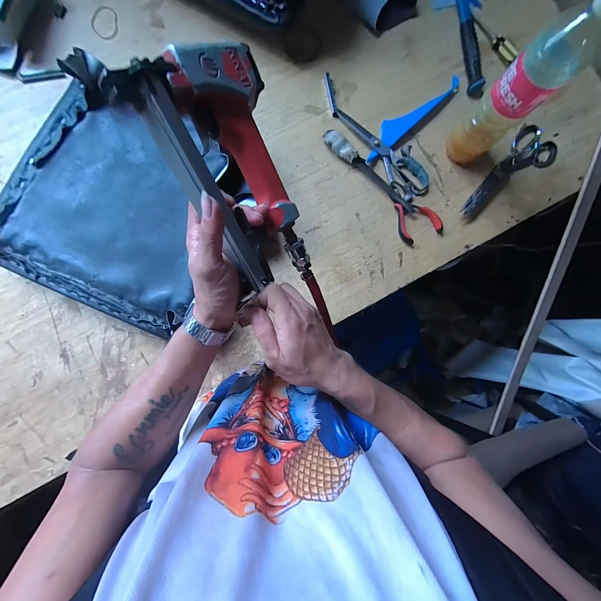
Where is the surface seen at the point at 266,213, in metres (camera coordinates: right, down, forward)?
(-0.034, -0.086, 0.262)

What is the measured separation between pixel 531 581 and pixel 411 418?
0.497 ft

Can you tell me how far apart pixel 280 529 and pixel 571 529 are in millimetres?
955

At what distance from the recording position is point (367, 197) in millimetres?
538

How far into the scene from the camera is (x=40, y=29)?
0.524 metres

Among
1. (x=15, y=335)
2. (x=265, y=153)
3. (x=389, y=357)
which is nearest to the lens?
(x=265, y=153)

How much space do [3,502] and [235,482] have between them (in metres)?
0.641

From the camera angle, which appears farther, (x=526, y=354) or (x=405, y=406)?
(x=526, y=354)

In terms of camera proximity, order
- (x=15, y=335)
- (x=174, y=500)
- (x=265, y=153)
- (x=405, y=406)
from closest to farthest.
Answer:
(x=174, y=500), (x=265, y=153), (x=405, y=406), (x=15, y=335)

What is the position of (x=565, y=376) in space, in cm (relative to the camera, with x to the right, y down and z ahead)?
(86.1, 24.6, 86.0)

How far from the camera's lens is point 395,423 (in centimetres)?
29.8

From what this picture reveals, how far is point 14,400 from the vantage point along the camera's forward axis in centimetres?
51.3

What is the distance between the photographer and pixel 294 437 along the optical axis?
0.263m

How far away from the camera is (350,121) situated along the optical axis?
0.533m

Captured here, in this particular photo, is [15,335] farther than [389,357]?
No

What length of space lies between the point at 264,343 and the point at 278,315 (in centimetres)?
2.9

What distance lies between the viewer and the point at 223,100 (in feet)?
0.759

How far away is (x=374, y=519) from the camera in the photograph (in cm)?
17.7

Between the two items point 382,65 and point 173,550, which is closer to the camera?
point 173,550

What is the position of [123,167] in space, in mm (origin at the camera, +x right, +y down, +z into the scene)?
(-311, -234, 465)

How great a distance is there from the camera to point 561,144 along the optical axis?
54.4 centimetres

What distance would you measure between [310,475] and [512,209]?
2.072ft

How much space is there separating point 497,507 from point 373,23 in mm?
799
